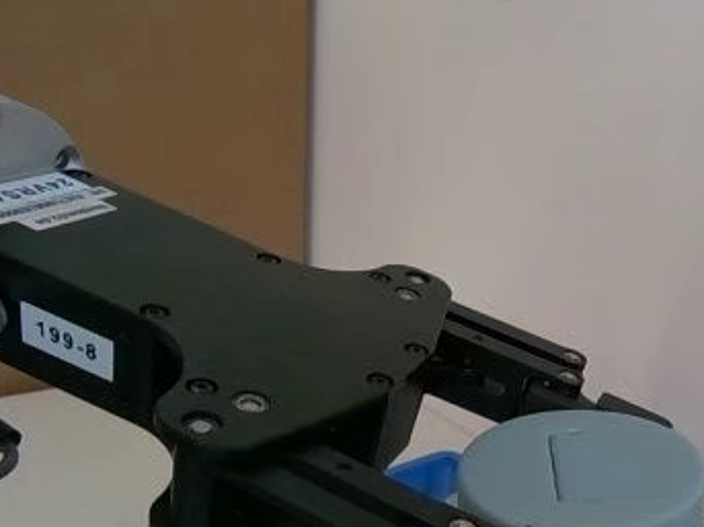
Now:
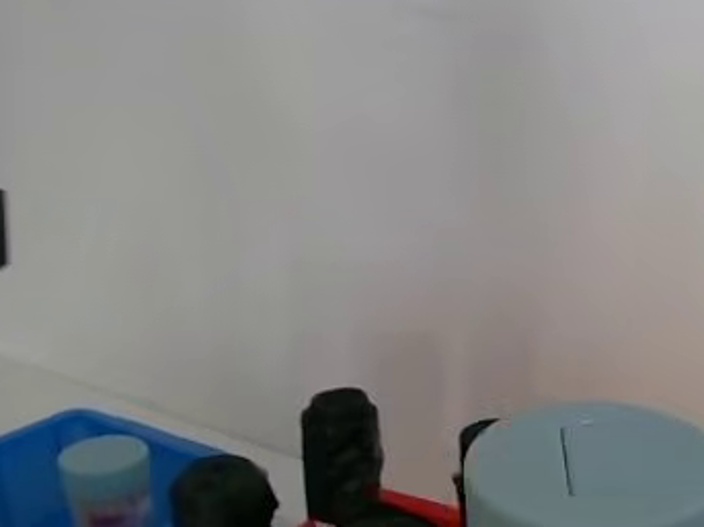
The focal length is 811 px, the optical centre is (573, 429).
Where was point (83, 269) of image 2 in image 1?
hidden
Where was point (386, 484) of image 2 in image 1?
out of view
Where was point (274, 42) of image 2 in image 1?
[703, 141]
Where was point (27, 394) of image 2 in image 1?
hidden
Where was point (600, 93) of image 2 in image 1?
out of view
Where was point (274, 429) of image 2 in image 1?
hidden
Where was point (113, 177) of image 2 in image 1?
[510, 237]
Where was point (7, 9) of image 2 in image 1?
[456, 81]
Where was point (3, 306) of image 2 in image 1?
hidden
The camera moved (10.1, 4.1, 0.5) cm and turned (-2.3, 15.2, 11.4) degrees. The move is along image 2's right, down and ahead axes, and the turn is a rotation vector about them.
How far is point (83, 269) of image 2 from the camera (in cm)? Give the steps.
Same point in image 1: hidden, so can't triangulate
Estimated depth ~ 69.4 cm
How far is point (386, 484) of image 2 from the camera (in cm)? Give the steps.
Same point in image 1: out of view, so can't triangulate
Estimated depth ~ 65.2 cm
